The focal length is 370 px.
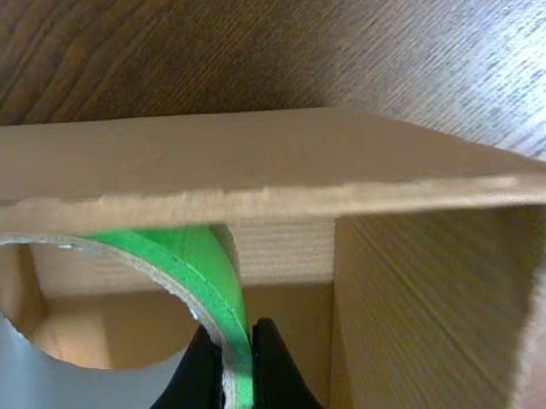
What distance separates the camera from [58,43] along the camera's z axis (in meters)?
0.12

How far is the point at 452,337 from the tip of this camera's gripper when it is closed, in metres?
0.05

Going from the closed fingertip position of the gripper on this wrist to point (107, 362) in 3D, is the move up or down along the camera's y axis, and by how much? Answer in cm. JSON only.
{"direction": "down", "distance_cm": 4.2}

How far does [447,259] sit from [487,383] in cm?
2.4

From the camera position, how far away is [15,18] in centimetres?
12.0

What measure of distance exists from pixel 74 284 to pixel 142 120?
0.266 feet

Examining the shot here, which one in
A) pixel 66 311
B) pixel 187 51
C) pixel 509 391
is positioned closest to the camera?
pixel 509 391

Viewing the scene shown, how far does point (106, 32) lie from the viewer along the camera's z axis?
126 millimetres

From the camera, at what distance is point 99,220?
4.7 cm

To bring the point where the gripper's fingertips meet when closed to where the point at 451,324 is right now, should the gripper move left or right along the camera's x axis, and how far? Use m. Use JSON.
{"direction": "right", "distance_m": 0.047}

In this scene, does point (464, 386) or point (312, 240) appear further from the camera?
point (312, 240)

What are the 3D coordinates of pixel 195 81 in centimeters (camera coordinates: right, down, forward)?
(-2.9, -4.6, 13.5)

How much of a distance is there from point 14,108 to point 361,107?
0.13 m

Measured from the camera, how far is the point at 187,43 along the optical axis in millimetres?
131

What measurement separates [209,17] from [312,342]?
0.15 m

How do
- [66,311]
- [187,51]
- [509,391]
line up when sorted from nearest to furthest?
1. [509,391]
2. [187,51]
3. [66,311]

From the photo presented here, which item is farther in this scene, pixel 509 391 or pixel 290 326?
pixel 290 326

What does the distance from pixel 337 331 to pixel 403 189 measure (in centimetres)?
13.0

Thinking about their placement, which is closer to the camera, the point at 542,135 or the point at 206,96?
the point at 206,96

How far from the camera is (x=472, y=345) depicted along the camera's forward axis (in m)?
0.07

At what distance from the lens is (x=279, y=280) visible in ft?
0.55

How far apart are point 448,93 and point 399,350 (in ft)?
0.33

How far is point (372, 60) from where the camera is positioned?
0.14 metres

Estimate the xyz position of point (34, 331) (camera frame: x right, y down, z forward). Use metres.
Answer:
(-0.106, 0.056, 0.154)

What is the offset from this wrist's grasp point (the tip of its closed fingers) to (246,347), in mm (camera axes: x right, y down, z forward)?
(3, -3, -16)

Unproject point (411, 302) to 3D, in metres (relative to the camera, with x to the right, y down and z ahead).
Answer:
(0.035, 0.025, 0.097)

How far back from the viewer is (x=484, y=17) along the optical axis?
143 millimetres
